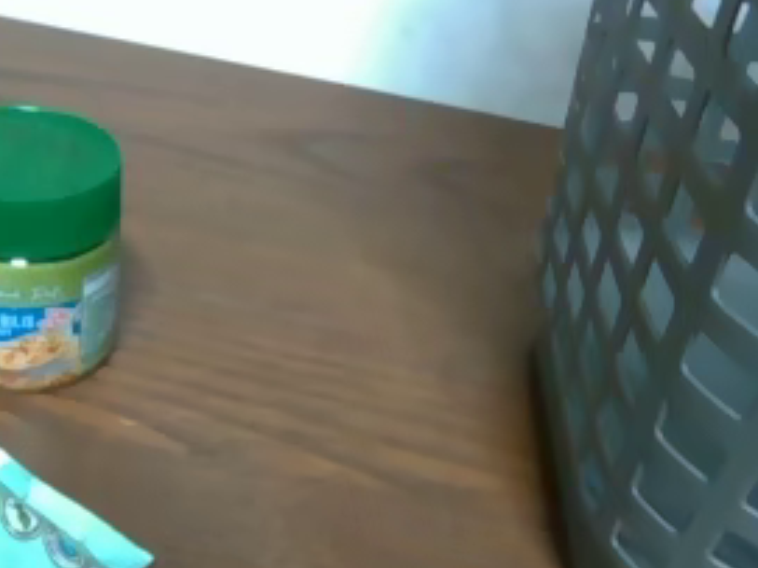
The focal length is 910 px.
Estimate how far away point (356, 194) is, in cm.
49.6
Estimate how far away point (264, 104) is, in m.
0.562
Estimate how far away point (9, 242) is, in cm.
28.9
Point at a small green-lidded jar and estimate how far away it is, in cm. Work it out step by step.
Location: (18, 163)
Edge pixels: (19, 107), (19, 387)
Size in pixels = 387 - 107 = 280 px
Actual size: about 9.9 cm
Depth = focal length * actual size / size in pixels = 910 * 9.9 / 280 = 32.2 cm
